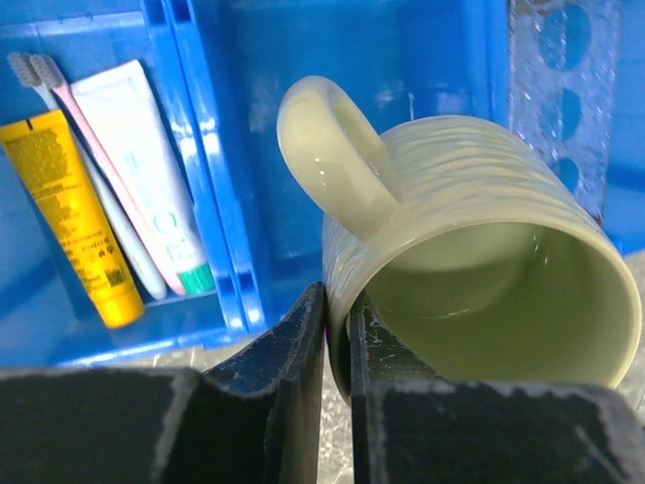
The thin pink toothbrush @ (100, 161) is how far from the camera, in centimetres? approx. 31 centimetres
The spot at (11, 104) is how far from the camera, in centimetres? approx. 30 centimetres
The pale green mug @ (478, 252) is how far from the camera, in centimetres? approx. 17 centimetres
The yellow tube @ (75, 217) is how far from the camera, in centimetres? approx. 30 centimetres
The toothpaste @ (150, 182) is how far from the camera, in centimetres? approx. 30 centimetres
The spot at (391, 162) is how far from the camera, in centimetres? approx. 14 centimetres
